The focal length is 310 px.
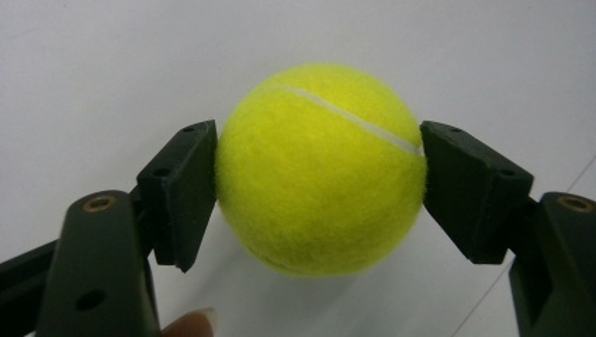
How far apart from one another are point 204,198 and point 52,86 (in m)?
0.123

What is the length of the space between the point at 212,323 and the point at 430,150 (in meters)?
0.115

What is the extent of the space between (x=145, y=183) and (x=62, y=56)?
0.441 ft

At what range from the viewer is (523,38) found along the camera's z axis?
0.589ft

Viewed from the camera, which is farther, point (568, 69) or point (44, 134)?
point (568, 69)

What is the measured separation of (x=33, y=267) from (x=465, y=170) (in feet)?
0.337

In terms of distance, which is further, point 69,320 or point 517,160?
point 517,160

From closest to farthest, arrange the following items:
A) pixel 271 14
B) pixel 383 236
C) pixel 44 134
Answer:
pixel 383 236
pixel 44 134
pixel 271 14

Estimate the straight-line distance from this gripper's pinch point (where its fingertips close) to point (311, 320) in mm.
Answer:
78

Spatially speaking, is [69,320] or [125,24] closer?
[69,320]

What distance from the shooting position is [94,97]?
15.1cm

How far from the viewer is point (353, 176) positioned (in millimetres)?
67

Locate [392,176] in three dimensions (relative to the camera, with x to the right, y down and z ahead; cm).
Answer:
(2.2, 0.2, 7.1)

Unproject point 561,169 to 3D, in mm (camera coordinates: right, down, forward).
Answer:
(142, 0, 163)

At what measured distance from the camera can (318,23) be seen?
0.558 feet

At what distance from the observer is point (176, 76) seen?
0.513 feet

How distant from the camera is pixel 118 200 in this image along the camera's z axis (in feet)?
0.237

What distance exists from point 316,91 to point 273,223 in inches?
1.26

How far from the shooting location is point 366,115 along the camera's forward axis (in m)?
0.068

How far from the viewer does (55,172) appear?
141mm

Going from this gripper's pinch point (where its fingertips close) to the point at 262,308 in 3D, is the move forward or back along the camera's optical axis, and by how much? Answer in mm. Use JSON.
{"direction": "forward", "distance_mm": 28}

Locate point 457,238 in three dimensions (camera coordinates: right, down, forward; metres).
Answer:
(0.044, 0.019, 0.084)

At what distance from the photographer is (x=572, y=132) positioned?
6.62 inches

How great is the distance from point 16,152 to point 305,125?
0.154 meters

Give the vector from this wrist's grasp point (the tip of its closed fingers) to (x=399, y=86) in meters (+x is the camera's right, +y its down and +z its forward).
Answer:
(0.051, -0.040, 0.058)

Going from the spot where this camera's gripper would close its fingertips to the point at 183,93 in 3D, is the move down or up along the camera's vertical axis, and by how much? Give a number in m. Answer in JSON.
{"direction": "up", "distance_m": 0.034}

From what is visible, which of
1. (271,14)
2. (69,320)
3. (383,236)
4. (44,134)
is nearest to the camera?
(69,320)
